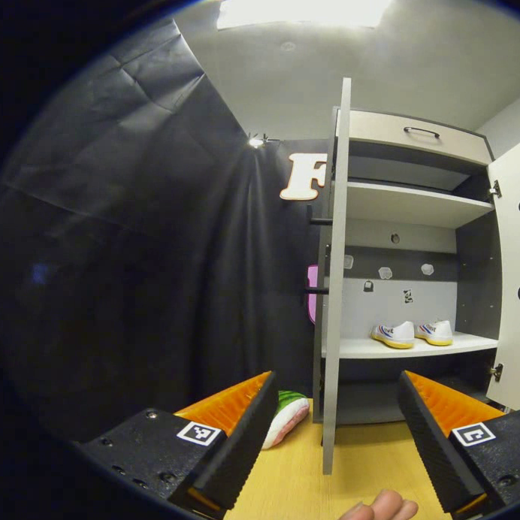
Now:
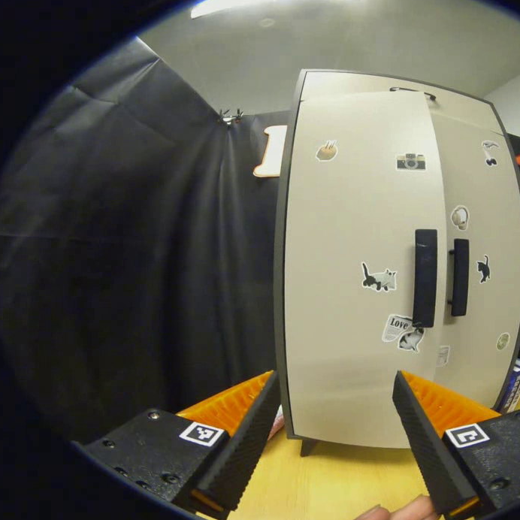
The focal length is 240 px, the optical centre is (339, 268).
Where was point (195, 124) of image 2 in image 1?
[230, 143]
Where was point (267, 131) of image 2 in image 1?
[292, 157]
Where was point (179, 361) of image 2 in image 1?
[201, 357]
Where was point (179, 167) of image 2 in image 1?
[217, 184]
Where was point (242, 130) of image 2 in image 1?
[267, 154]
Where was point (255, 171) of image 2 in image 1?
[282, 194]
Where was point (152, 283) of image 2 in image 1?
[188, 281]
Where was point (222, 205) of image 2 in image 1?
[250, 221]
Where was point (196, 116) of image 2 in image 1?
[231, 135]
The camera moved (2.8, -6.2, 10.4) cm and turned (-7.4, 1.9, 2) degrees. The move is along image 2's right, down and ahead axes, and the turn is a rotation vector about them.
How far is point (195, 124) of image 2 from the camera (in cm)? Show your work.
In image 1: (230, 143)
Lens distortion: too large to triangulate
Depth by eye ≈ 58.4 cm
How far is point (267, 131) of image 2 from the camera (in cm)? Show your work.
In image 1: (292, 157)
Lens distortion: too large to triangulate
Depth by eye ≈ 81.7 cm
